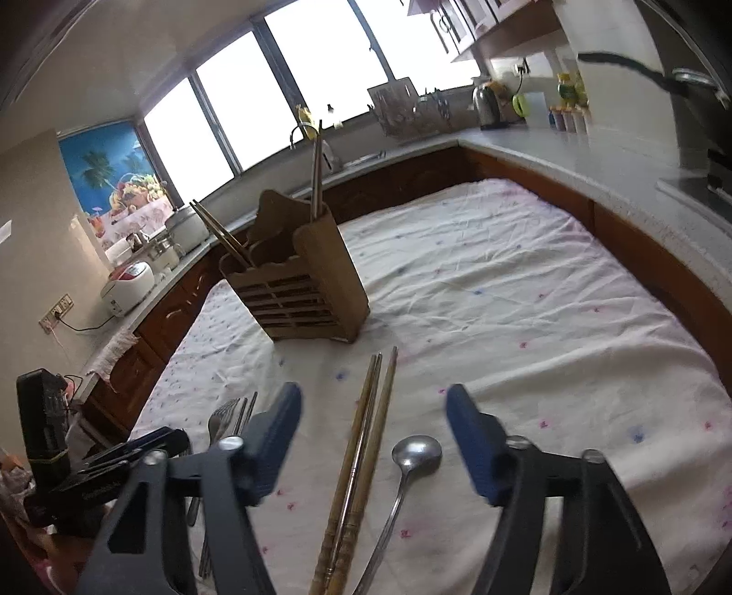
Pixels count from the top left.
For my depth test, please say which of the point at [424, 80] and the point at [481, 438] is the farther object.
Answer:
point at [424, 80]
Looking at this photo, what's the depth of the point at [486, 338], in metres? Just the number.
Answer:
0.248
Quick one: the point at [447, 181] nearer the lens than the point at [270, 180]? Return a boolean.
Answer:
True
